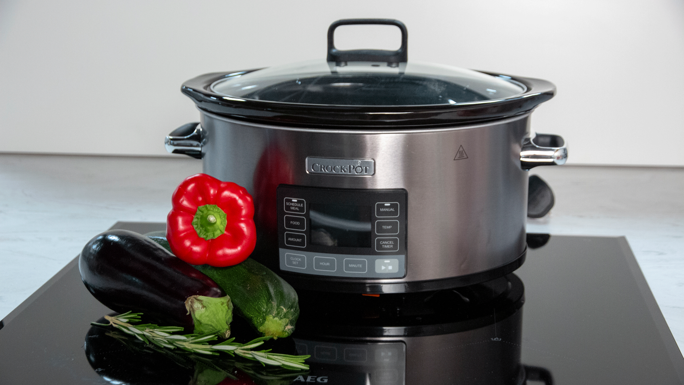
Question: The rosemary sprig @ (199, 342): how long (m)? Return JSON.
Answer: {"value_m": 0.196}

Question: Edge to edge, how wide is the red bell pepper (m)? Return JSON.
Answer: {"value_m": 0.089}

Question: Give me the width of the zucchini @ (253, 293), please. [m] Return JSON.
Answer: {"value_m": 0.049}

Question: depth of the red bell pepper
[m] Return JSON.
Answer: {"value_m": 0.869}

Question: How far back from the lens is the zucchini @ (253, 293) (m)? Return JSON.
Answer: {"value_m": 0.848}

